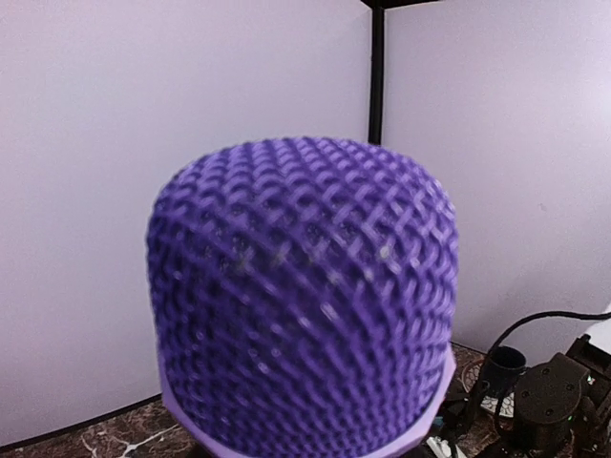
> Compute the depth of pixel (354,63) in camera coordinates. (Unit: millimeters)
832
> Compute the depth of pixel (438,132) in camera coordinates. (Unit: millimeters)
804
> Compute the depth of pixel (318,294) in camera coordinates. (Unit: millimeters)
45
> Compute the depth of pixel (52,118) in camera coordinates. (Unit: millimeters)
364
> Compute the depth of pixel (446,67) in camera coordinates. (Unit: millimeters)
746
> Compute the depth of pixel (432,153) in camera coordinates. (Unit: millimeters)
827
